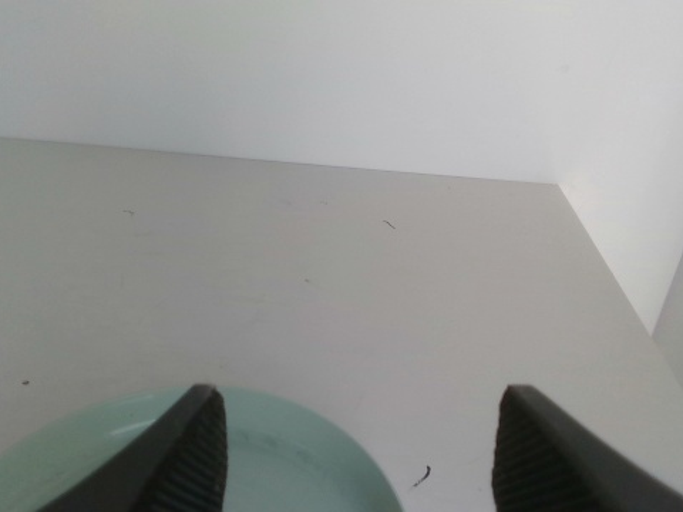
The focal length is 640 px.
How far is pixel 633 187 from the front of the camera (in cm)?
62.3

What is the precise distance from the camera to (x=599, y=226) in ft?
2.121

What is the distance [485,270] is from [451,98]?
0.183 meters

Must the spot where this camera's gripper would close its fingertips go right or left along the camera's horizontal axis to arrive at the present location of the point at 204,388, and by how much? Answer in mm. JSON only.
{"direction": "left", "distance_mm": 29}

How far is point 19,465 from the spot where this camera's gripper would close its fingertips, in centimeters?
22.5

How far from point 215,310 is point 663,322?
1.630ft

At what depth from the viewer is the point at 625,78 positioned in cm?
57.0

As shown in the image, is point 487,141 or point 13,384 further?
point 487,141

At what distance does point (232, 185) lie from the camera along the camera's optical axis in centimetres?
57.3

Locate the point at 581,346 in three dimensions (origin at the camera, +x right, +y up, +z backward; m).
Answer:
(0.152, -0.057, -0.412)

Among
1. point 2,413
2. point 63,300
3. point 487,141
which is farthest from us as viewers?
point 487,141

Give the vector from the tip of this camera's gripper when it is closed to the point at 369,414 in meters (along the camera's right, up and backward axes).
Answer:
(0.010, -0.054, -0.230)

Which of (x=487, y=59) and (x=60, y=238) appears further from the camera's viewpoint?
(x=487, y=59)

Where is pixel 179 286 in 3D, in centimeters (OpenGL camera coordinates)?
(-11.0, -2.1, -43.6)

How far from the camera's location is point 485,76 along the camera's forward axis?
57.1cm

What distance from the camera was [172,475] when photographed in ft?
0.275

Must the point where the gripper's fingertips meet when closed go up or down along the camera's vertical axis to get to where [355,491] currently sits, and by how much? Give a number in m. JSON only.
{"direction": "down", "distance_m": 0.075}

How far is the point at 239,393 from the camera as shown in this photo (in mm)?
334

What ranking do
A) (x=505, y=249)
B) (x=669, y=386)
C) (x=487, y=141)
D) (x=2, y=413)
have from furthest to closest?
(x=487, y=141) → (x=505, y=249) → (x=669, y=386) → (x=2, y=413)

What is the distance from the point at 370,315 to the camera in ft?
1.393

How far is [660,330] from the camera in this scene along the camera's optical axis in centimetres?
68.8

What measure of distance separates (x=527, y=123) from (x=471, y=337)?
0.872 feet

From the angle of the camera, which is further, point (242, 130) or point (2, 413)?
point (242, 130)

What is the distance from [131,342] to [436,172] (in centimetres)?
34.7

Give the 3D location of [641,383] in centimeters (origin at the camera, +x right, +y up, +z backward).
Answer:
(17.7, -7.5, -38.5)

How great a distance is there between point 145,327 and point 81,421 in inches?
3.95

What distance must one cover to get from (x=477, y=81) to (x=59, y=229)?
37.1 centimetres
